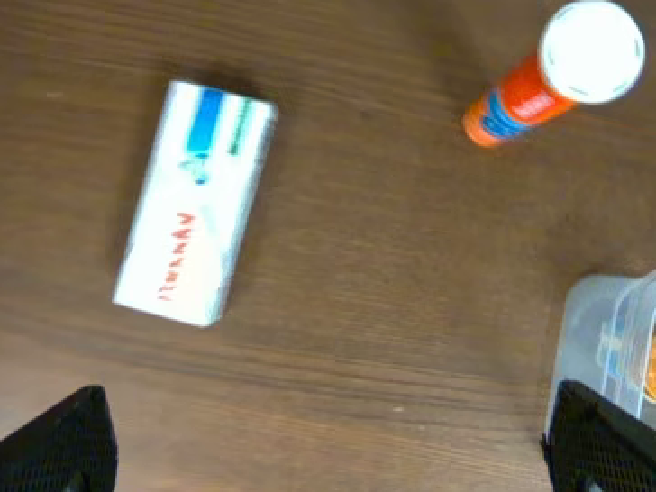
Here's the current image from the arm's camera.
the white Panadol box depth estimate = 31 cm
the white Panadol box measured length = 12 cm
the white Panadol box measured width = 6 cm
